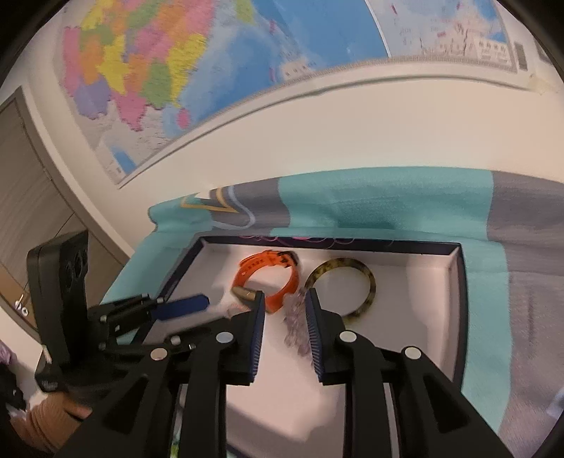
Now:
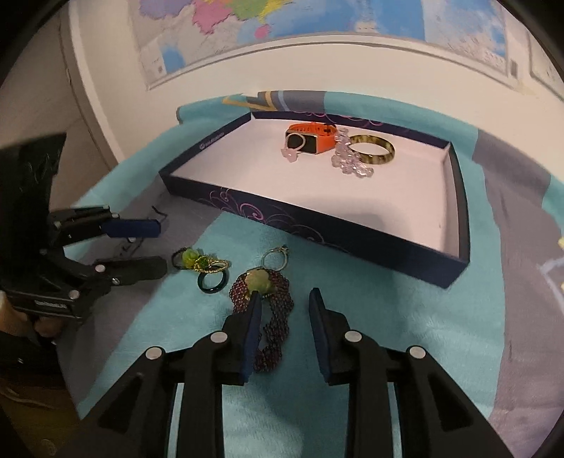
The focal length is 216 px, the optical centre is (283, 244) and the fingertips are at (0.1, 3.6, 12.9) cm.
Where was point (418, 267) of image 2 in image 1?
out of view
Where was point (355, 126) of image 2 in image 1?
[318, 248]
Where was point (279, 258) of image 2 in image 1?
out of view
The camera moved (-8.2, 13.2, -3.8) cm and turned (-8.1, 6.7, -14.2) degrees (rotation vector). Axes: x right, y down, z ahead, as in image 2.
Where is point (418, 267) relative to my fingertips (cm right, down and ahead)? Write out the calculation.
Same point in image 1: out of view, so can't triangulate
Estimated depth ≈ 11.4 cm
Right of the camera ≈ 8.3 cm
Down from the camera ≈ 1.4 cm
Offset = (right, down, depth) - fingertips = (8.3, 1.4, 11.4) - (0.1, 3.6, 12.9) = (8.2, -2.2, -1.5) cm
Is that point where the fingertips would close? no
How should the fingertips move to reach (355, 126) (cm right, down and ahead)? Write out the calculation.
Same point in image 1: (318, 248)
Lens distortion: too large to triangulate
Estimated depth ≈ 23.7 cm
Right of the camera ≈ 9.3 cm
Down from the camera ≈ -15.1 cm
Offset = (right, down, depth) - fingertips = (9.3, -15.1, 23.7) - (0.1, 3.6, 12.9) = (9.2, -18.7, 10.8) cm
Is that point where the fingertips would close? no
